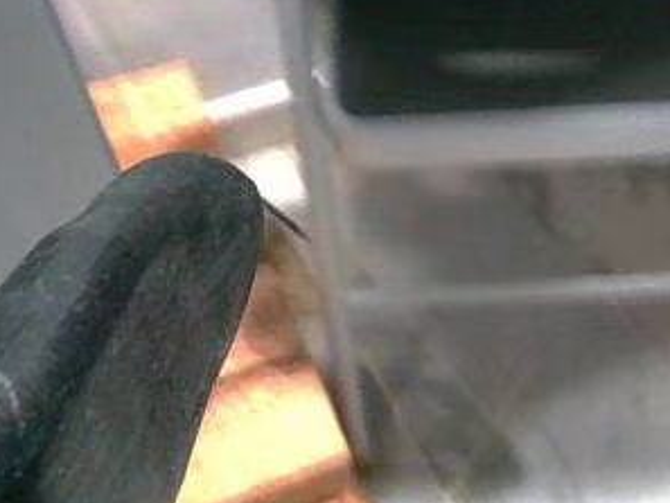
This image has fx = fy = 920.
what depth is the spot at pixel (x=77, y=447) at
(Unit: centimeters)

6.8

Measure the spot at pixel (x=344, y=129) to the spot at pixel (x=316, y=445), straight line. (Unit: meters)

0.225

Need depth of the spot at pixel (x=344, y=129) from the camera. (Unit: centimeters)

60.5

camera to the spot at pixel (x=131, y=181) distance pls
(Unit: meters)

0.097

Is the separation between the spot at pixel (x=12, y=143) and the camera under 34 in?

yep

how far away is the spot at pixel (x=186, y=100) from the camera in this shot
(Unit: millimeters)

978

